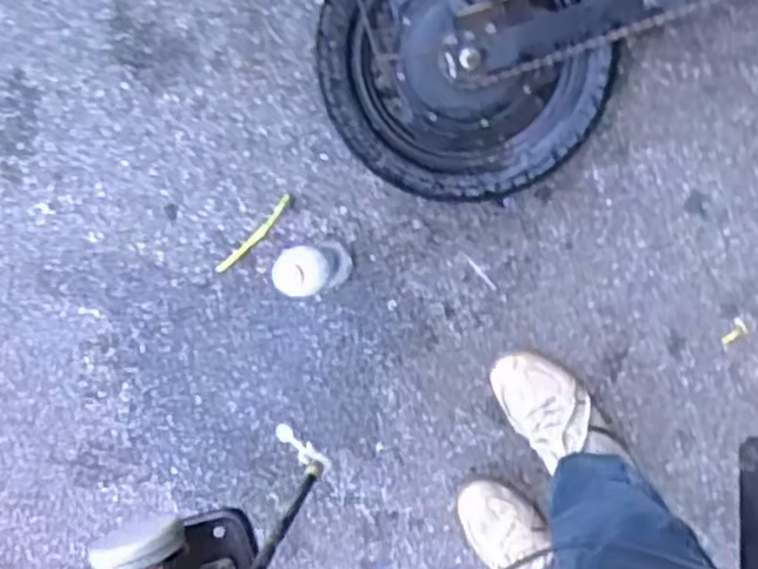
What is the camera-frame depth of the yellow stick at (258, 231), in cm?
111.1
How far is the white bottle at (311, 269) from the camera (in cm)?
100.6
